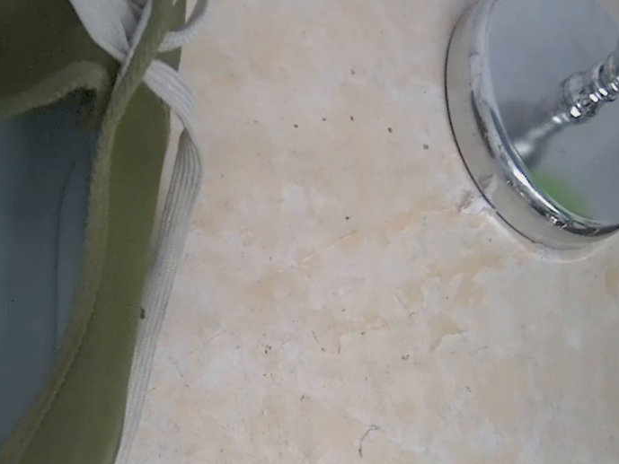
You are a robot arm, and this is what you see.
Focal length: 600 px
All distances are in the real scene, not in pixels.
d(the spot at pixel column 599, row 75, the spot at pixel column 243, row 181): 205 mm.
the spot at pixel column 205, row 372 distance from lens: 236 mm.
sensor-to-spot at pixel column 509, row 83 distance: 353 mm.
